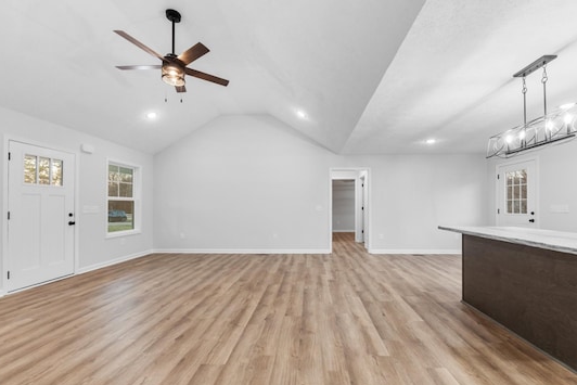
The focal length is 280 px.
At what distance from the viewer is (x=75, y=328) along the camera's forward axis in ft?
8.63

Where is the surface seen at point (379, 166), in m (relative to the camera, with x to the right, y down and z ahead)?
(2.14, -0.60, 6.55)

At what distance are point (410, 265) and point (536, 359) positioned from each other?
330 centimetres

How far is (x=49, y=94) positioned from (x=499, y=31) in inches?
199

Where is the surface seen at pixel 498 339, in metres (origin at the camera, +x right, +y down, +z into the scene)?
(1.78, 1.26, 2.25)

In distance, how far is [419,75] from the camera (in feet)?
8.46

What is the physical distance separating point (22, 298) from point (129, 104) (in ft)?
10.3

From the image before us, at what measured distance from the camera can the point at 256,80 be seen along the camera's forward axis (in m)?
4.96

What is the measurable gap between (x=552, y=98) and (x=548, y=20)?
6.03 ft

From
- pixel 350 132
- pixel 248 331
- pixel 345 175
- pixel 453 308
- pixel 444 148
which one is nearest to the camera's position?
pixel 248 331

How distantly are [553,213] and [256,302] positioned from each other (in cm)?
513

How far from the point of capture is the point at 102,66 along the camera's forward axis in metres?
3.90

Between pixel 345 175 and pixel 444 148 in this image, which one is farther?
pixel 345 175

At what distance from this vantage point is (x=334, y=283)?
13.2 ft

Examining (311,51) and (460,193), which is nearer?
(311,51)

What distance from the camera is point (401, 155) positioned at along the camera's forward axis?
21.4 ft

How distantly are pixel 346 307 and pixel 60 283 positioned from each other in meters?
4.16

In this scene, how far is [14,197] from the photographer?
12.7 ft

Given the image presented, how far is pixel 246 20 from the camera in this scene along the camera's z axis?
10.00 feet

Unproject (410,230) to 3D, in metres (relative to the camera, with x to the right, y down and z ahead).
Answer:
(2.88, 0.91, 6.44)

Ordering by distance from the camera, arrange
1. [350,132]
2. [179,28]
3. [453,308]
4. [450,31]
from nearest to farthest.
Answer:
[450,31]
[453,308]
[179,28]
[350,132]

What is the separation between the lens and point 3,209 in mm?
3731

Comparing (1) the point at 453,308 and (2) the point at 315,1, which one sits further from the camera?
(1) the point at 453,308
